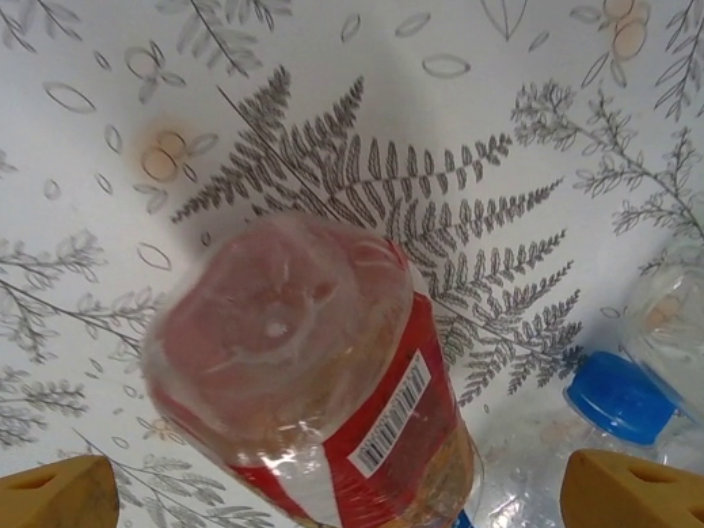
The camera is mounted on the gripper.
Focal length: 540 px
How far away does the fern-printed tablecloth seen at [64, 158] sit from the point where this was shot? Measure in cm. 12.8 cm
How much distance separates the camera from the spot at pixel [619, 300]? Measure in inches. 7.5 in
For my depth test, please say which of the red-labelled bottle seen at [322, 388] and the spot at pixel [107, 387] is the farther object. the spot at pixel [107, 387]
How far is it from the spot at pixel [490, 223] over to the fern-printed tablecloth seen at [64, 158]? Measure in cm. 11.8 cm
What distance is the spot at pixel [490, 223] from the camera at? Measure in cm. 16.3 cm
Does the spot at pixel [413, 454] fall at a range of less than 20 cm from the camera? yes
